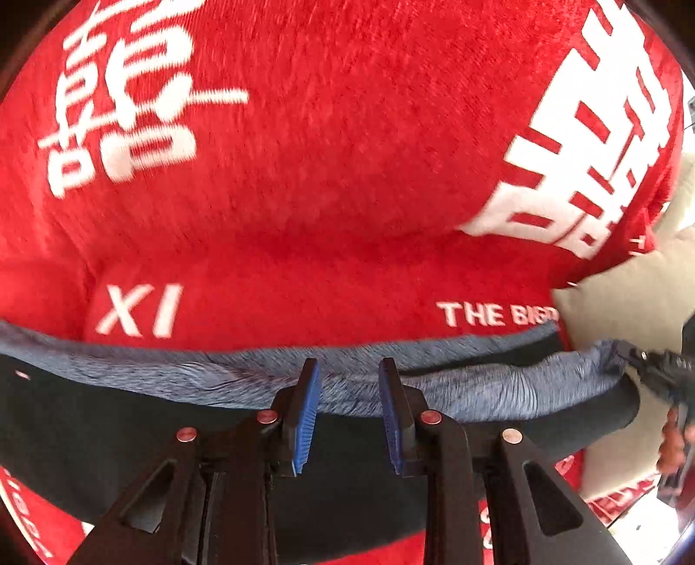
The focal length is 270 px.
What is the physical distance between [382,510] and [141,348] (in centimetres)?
23.7

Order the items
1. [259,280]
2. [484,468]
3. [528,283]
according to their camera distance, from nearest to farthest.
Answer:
[484,468]
[259,280]
[528,283]

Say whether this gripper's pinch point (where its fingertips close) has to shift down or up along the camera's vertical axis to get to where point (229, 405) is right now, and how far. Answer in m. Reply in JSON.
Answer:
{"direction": "down", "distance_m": 0.040}

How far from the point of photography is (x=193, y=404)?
0.156 m

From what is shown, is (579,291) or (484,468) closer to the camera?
(484,468)

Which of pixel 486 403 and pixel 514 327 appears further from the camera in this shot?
pixel 514 327

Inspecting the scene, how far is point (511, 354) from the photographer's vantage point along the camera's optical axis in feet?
0.818

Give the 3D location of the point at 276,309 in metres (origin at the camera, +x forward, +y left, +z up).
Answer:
(0.221, 0.061, -0.011)

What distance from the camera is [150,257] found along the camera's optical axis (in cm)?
20.1

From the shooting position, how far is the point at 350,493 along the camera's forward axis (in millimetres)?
157

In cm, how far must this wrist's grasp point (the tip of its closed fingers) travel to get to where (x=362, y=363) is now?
7.7

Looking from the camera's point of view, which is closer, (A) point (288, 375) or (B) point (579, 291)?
(A) point (288, 375)

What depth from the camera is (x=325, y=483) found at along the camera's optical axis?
0.512ft

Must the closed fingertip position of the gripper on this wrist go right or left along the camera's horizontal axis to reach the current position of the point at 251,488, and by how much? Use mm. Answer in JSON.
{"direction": "left", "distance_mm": 24}

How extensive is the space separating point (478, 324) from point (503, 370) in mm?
68

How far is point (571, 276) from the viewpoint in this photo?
31.0 cm

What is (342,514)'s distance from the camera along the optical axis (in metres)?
0.149

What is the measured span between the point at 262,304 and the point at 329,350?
0.224 feet

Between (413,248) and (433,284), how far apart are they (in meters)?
0.044

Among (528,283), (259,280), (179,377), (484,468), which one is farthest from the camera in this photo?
(528,283)

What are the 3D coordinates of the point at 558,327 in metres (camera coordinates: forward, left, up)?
(0.292, -0.294, -0.043)

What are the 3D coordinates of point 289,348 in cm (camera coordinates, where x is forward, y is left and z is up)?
(20.4, 4.6, -4.1)

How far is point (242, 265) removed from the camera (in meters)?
0.223

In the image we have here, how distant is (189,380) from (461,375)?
20.9 centimetres

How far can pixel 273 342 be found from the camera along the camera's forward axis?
0.211 meters

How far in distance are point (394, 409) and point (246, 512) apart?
0.058 meters

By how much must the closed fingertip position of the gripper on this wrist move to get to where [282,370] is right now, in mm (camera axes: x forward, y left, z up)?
(58, 49, -20)
